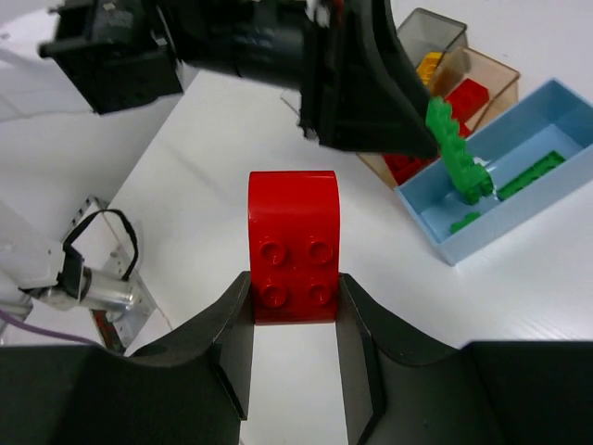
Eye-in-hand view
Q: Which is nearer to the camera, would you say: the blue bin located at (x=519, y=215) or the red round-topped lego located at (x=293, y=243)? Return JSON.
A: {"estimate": "red round-topped lego"}
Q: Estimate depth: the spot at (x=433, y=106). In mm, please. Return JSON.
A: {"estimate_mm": 263}
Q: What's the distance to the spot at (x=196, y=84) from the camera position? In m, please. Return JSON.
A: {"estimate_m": 0.776}
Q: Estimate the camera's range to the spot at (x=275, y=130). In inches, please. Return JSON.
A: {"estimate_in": 23.5}
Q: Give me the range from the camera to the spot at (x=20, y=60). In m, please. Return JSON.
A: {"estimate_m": 0.242}
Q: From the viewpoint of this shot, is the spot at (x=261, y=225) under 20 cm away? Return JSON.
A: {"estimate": true}
